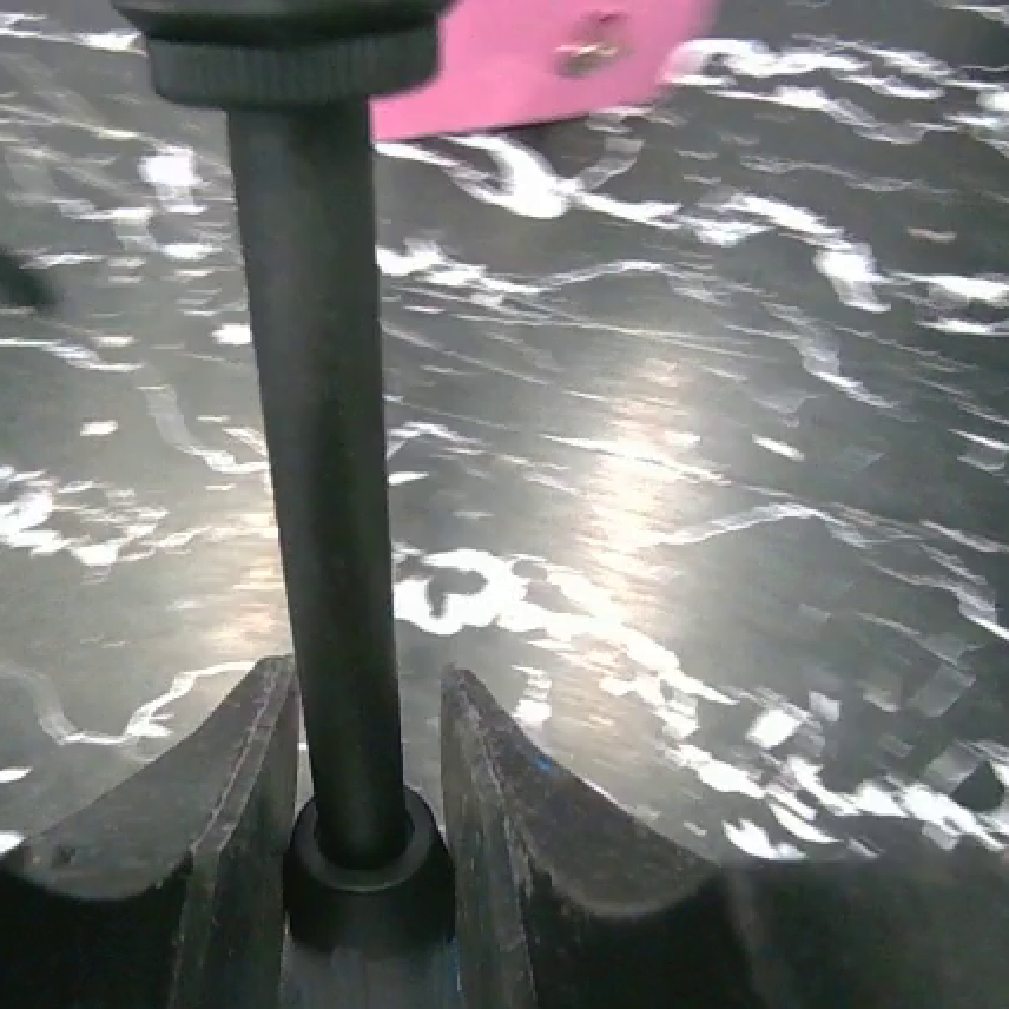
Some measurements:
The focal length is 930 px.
Query: In the real world, how wide is the black pole near (302, 163)? Give it in cm. Digits only.
Result: 1.0
Query: the depth at the pink case near (524, 60)? Give it in cm. Digits only.
Result: 25.7
